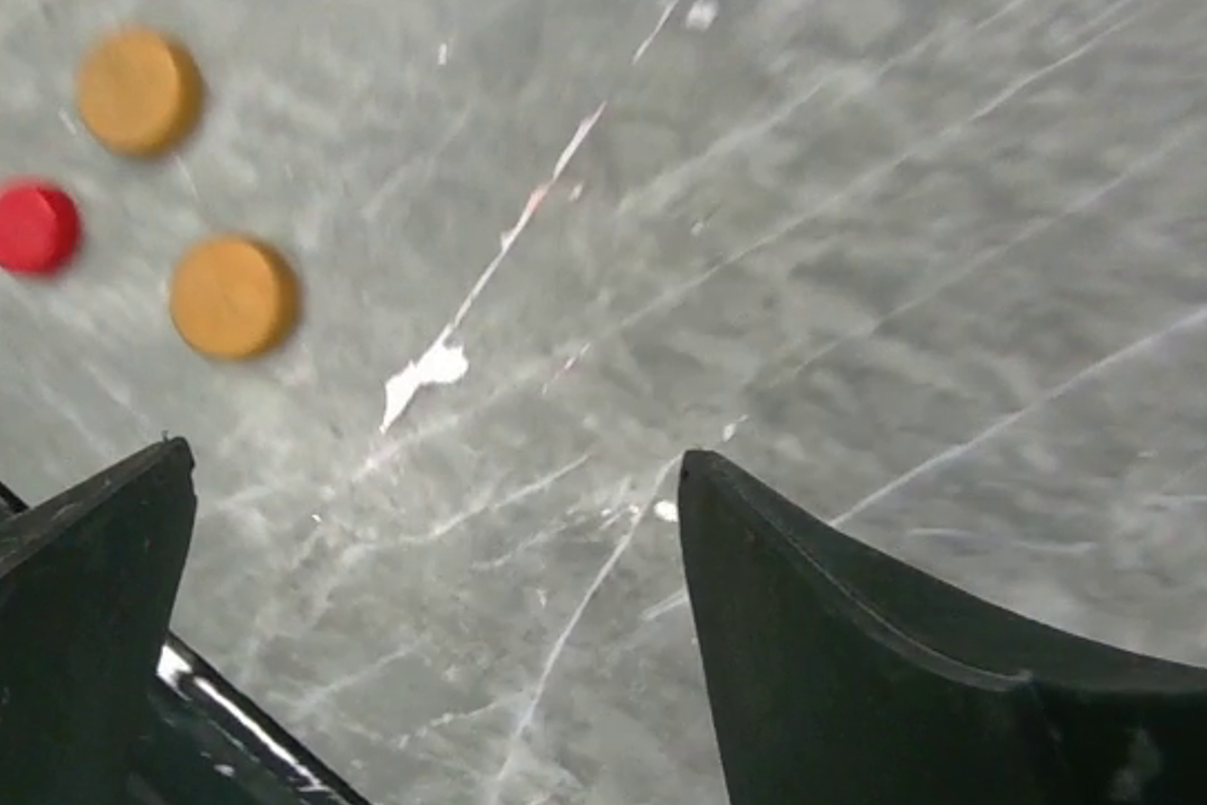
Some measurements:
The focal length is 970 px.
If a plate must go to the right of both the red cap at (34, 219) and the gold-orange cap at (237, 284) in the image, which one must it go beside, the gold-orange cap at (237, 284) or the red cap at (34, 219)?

the gold-orange cap

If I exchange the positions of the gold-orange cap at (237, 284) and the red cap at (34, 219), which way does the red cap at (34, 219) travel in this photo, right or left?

right

